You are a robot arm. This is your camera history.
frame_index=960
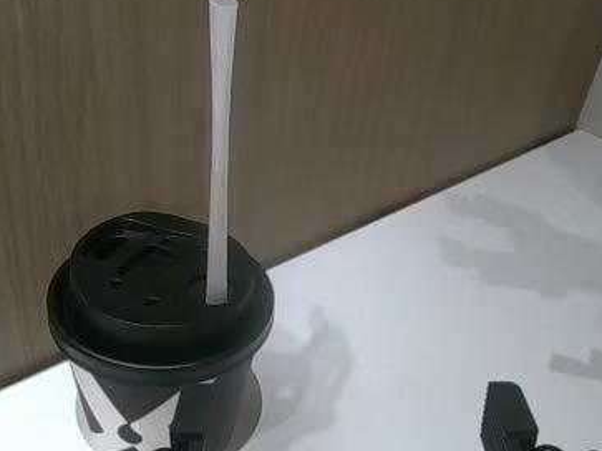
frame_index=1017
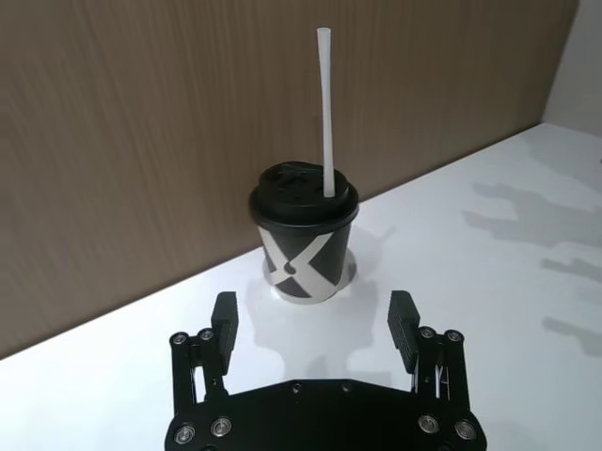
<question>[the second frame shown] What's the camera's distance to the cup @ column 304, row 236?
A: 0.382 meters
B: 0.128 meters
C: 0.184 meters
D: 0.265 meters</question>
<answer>D: 0.265 meters</answer>
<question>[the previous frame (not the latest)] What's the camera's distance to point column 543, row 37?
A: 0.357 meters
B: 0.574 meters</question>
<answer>B: 0.574 meters</answer>
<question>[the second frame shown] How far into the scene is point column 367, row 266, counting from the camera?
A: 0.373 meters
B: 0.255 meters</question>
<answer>A: 0.373 meters</answer>
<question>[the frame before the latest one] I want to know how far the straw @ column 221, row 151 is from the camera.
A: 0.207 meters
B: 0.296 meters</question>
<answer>A: 0.207 meters</answer>
